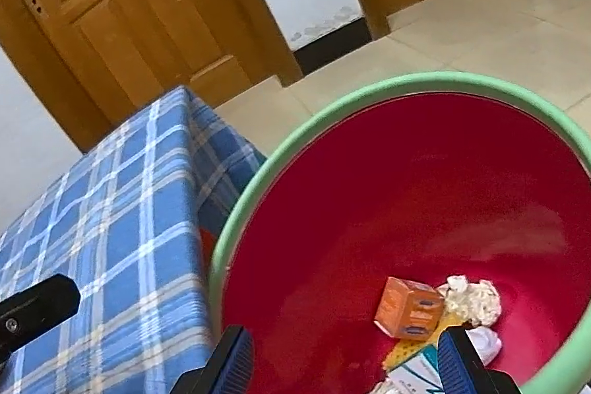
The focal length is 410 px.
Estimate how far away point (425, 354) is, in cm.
31.2
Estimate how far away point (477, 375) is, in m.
0.088
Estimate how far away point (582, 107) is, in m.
0.959
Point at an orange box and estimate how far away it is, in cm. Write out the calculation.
Pixel: (411, 306)
Endpoints: (380, 301), (438, 320)
Apparent size = √((438 − 380)² + (320 − 301)²) = 61 px
Actual size ≈ 5.9 cm
Depth = focal length × actual size ÷ apparent size = 410 × 5.9 ÷ 61 = 39.7 cm
